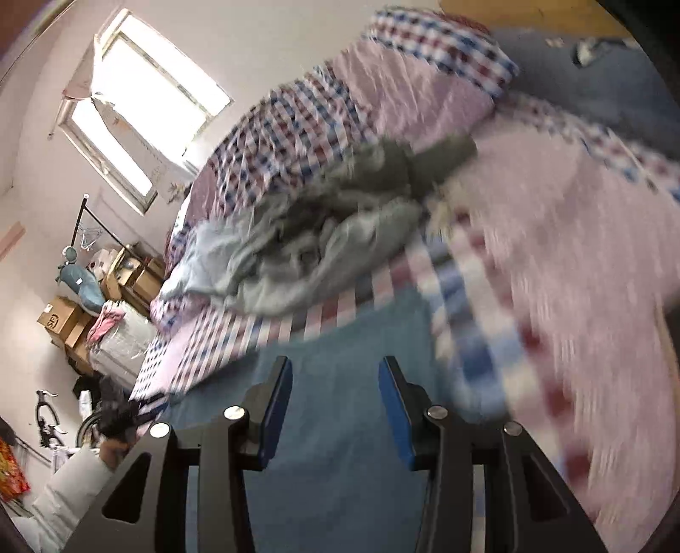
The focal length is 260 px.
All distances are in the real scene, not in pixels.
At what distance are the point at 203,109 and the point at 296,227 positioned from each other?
48.53 inches

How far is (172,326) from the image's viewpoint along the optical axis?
811 mm

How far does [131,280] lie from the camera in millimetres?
1268

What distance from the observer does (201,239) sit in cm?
73.1

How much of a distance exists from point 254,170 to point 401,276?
634 mm

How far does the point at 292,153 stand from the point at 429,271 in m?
0.586

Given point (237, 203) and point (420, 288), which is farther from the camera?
point (237, 203)

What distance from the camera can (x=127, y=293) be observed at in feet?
4.101

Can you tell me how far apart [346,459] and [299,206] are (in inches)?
14.50

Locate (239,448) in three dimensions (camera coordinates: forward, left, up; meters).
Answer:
(0.063, 0.028, -0.045)

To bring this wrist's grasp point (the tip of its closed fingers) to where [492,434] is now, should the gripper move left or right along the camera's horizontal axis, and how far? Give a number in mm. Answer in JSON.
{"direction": "right", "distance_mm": 49}

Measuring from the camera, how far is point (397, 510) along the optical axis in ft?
0.389

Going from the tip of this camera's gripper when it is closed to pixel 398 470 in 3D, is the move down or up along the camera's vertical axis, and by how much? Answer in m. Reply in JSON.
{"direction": "down", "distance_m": 0.076}

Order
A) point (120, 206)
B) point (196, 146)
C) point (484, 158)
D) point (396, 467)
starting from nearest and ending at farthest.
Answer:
1. point (396, 467)
2. point (484, 158)
3. point (196, 146)
4. point (120, 206)

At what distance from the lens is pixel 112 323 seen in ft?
3.521

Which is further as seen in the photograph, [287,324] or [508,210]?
[287,324]

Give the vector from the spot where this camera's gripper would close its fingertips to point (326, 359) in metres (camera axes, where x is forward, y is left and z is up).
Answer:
(0.117, 0.010, -0.025)

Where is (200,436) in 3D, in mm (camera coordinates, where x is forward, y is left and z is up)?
(66, 43, -45)

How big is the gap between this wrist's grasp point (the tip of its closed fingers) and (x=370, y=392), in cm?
7.5

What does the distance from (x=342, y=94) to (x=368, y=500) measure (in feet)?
2.848

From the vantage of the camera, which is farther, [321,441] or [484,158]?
[484,158]

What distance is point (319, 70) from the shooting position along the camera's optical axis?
650 mm

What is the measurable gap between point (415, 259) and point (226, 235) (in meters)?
0.593

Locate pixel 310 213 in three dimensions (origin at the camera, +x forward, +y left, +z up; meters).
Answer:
(0.415, 0.042, 0.133)

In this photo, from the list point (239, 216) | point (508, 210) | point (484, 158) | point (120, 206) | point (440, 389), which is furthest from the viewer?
point (120, 206)

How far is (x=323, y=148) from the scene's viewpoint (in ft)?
1.894

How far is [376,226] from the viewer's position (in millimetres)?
303
